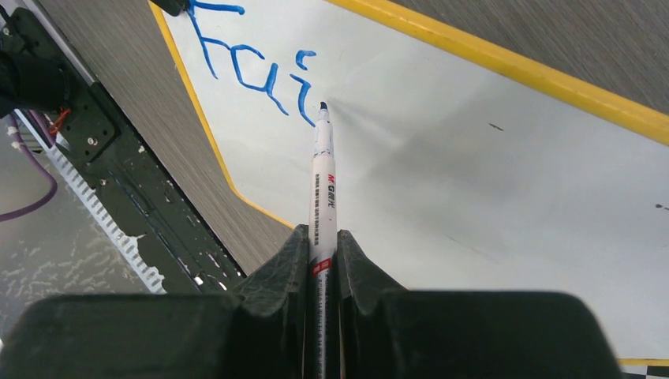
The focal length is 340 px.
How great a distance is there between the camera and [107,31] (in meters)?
0.41

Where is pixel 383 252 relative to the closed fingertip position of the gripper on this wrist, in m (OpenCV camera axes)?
(0.049, 0.033, 0.147)

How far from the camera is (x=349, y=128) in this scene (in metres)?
0.18

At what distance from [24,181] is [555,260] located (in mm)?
621

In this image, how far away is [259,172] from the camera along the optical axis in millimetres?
286

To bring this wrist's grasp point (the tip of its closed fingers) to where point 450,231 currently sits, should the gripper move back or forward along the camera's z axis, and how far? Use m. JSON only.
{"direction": "forward", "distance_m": 0.063}

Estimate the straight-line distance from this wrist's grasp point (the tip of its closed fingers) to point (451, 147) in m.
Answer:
0.07

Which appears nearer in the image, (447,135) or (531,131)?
(531,131)

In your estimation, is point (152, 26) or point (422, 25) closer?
point (422, 25)

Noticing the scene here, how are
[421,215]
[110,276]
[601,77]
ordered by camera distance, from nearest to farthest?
[421,215] < [601,77] < [110,276]

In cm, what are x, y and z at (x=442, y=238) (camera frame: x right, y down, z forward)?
(7.4, 2.9, 22.4)

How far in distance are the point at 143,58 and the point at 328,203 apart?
390mm

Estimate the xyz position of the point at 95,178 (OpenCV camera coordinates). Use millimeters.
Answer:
(-306, -20, 442)

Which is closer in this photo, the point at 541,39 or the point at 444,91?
the point at 444,91

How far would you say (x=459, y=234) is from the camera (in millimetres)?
209

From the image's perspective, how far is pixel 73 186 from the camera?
0.45 metres

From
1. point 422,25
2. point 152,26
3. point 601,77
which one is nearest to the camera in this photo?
point 422,25

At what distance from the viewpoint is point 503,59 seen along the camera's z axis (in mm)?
109

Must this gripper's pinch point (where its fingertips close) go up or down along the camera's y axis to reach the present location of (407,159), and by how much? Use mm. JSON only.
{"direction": "up", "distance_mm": 36}

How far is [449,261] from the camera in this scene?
24.8 centimetres

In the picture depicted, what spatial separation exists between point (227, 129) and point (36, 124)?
38.4cm

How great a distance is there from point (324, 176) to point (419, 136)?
53mm

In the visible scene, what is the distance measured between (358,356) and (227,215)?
0.38m

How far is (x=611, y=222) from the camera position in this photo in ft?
0.46

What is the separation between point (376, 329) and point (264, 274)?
0.05m

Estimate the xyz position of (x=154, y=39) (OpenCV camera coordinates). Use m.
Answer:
(-0.206, -0.180, 0.395)

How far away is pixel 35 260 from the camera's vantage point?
0.49 m
